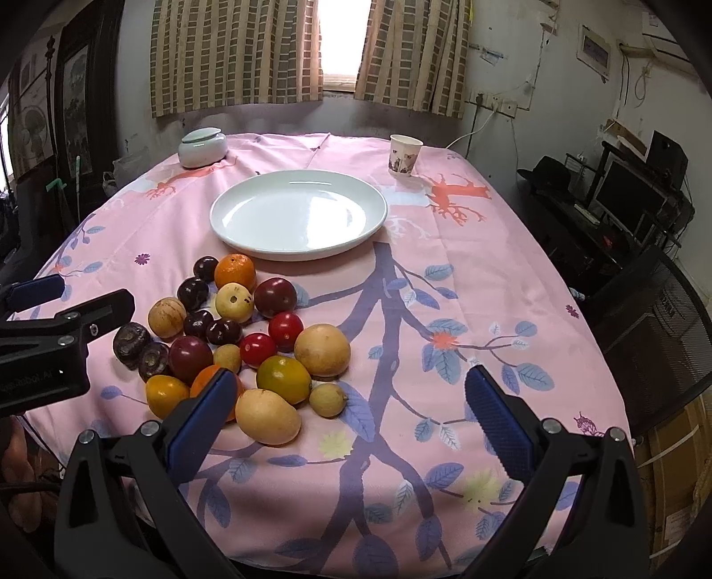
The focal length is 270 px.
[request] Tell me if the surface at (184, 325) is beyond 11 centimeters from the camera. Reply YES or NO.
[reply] YES
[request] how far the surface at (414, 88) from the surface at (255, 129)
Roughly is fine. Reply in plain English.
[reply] Straight-line distance, the surface at (414, 88) to the surface at (255, 129): 78 centimeters.
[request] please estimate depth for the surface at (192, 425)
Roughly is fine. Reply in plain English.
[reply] The surface at (192, 425) appears at a camera distance of 7 centimeters.
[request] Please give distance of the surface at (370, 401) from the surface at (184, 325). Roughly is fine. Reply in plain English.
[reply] The estimated distance from the surface at (184, 325) to the surface at (370, 401) is 18 centimeters.
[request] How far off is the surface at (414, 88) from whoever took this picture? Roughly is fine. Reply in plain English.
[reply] The depth of the surface at (414, 88) is 85 centimeters.
